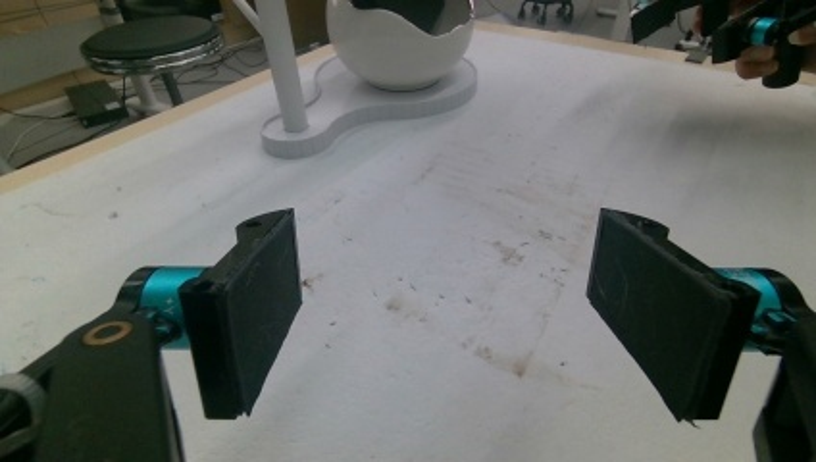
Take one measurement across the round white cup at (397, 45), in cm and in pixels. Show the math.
True span ~ 11.8 cm
Edge pixels: (333, 45), (466, 45)
Span in pixels = 466 - 333 = 133 px
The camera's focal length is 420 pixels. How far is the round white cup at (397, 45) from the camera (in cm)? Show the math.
Distance = focal length * true span / span in pixels = 420 * 11.8 / 133 = 37.3 cm
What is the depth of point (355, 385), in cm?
18.5
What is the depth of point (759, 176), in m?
0.307
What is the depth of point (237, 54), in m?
2.419
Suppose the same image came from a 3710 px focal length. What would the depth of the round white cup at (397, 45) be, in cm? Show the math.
Distance = focal length * true span / span in pixels = 3710 * 11.8 / 133 = 329.2 cm
